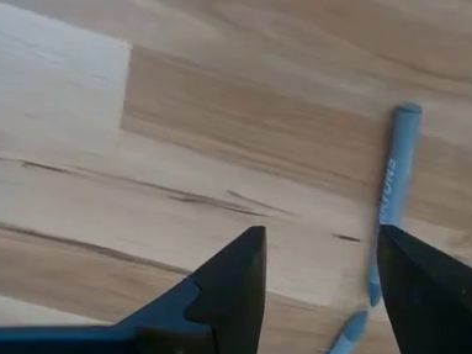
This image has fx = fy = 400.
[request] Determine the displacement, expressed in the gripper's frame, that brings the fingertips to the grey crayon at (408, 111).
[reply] right 3.1 centimetres, then up 2.7 centimetres, then forward 4.2 centimetres
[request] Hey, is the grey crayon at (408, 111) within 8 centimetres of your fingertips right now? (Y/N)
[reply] Y
